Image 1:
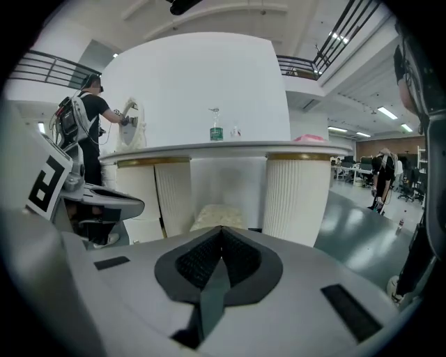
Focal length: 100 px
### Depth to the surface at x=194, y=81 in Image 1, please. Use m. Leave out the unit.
0.638

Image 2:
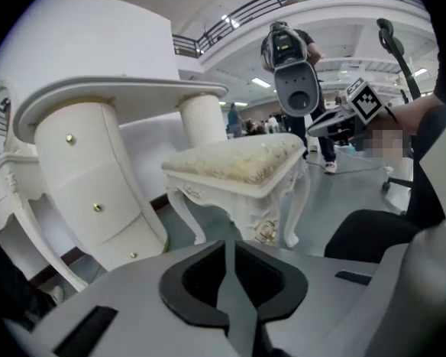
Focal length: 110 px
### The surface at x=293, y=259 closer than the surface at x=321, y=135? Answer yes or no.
Yes

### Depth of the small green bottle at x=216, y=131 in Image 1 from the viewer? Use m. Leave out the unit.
0.646

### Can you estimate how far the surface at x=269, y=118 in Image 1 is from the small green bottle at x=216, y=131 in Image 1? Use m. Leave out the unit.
0.413

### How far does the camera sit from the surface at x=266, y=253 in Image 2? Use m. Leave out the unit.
0.071

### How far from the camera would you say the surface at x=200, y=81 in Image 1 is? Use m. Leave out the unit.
0.637

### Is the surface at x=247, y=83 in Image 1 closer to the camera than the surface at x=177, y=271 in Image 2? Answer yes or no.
No

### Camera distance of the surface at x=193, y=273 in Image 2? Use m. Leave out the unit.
0.057

